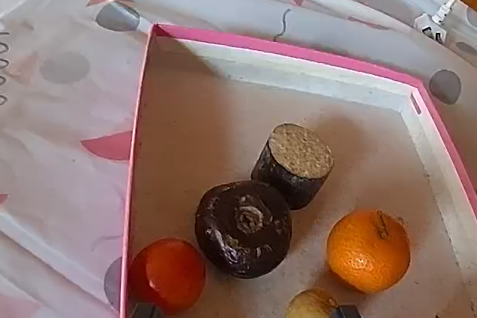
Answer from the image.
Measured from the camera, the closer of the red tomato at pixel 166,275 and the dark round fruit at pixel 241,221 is the red tomato.
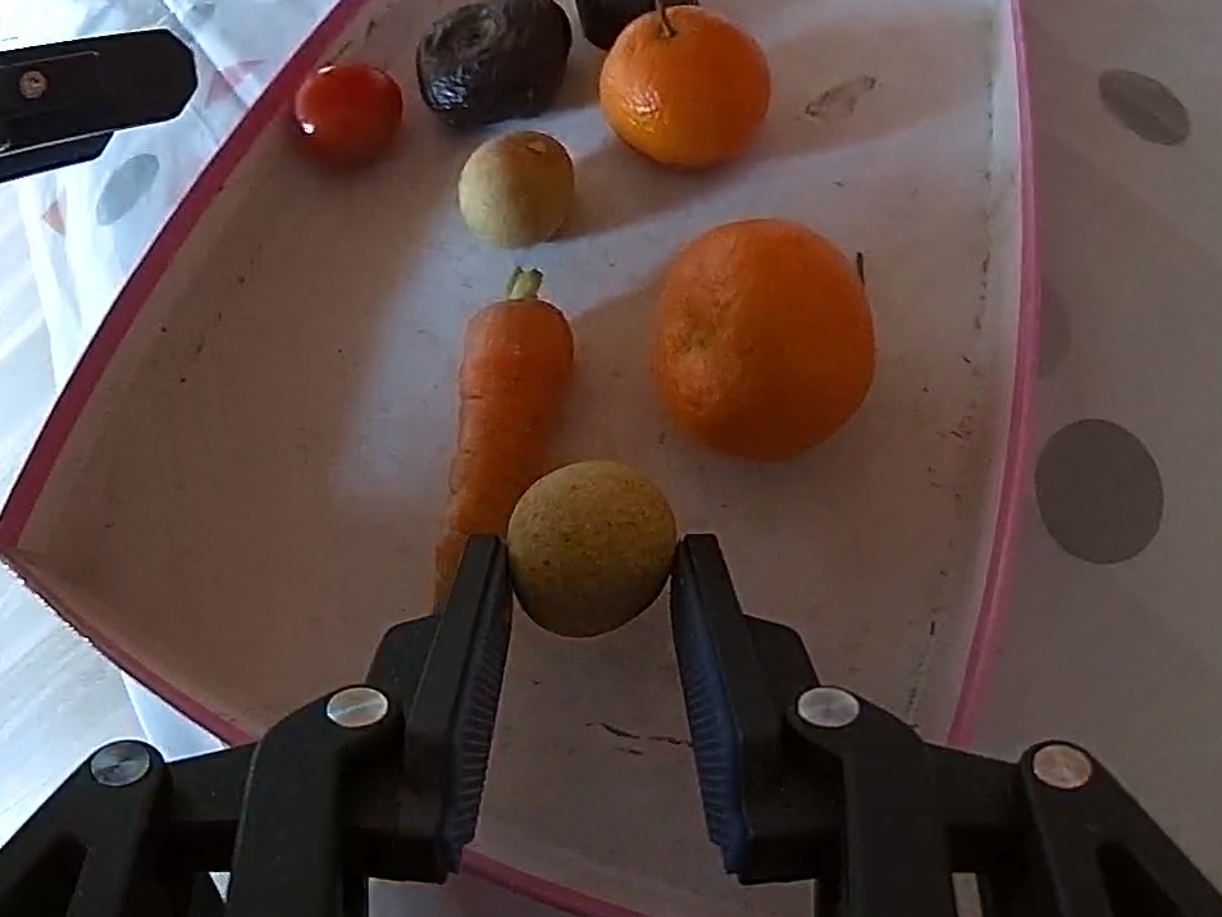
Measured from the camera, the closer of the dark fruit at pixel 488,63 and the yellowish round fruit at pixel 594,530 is the yellowish round fruit.
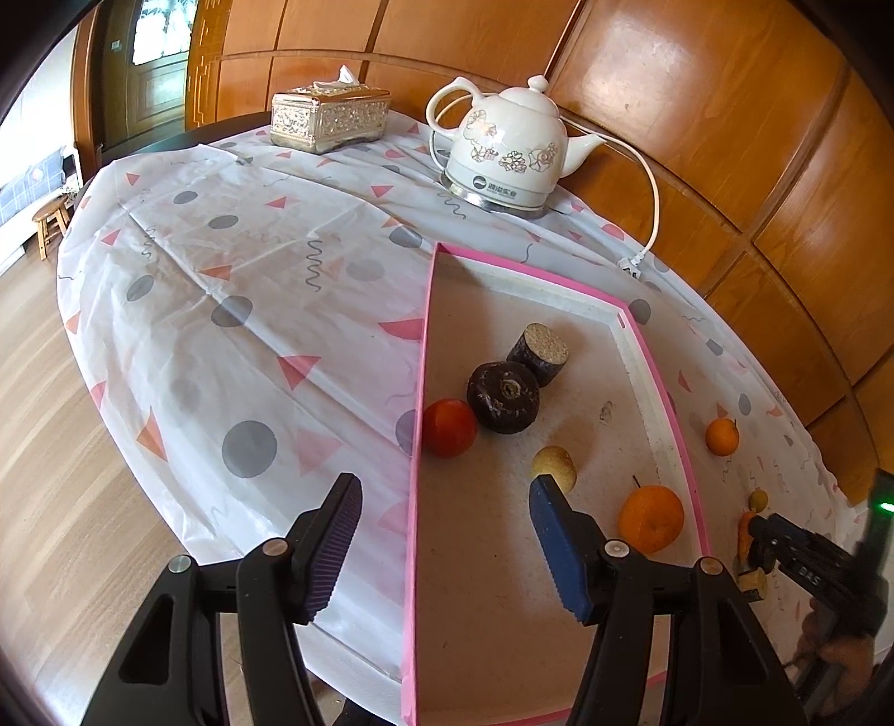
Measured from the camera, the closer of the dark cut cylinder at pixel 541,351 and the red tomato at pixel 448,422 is the red tomato.
